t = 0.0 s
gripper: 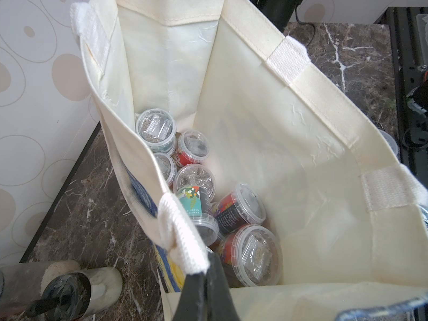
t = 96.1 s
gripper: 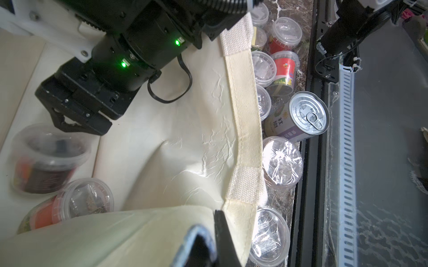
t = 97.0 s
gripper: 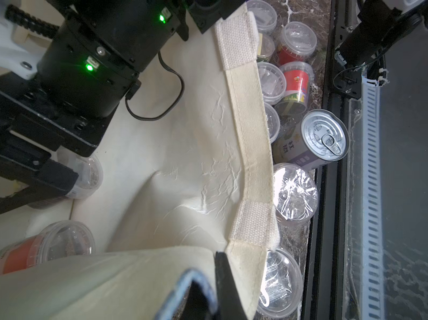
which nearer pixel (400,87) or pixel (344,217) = pixel (344,217)
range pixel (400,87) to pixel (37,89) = 65.2 cm
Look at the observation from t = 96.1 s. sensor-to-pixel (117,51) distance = 12.4 cm
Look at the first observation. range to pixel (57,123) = 42.6 cm
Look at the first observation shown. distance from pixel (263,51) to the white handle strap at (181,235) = 19.4 cm
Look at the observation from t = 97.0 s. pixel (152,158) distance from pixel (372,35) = 45.0 cm
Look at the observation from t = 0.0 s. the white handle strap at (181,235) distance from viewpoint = 8.1 cm
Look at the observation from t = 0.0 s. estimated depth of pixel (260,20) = 19.0 cm
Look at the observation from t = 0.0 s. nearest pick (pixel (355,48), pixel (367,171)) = pixel (367,171)
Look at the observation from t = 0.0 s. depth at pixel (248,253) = 22.5 cm
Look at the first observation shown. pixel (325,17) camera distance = 58.3 cm
